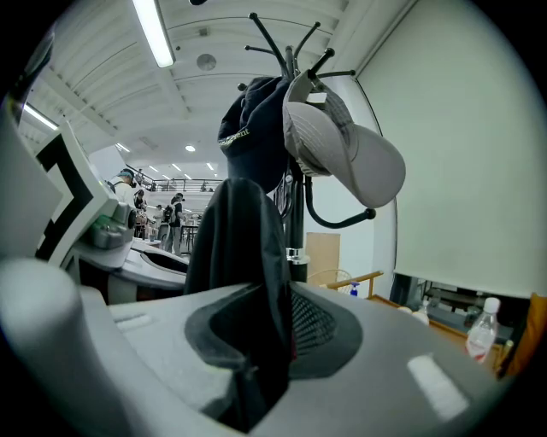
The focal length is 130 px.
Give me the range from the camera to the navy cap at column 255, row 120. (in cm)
From the lens, the navy cap at column 255, row 120 is about 15.9 centimetres away.

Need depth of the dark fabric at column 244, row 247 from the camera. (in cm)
The estimated depth of the dark fabric at column 244, row 247 from the camera is 10.2 centimetres.

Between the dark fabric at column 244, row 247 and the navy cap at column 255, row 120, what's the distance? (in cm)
As the crow flies, the dark fabric at column 244, row 247 to the navy cap at column 255, row 120 is 17.5 centimetres.

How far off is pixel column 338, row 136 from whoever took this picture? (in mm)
In camera coordinates, pixel column 338, row 136 has a depth of 71 millimetres.

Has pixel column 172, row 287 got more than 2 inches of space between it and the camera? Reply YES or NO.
YES

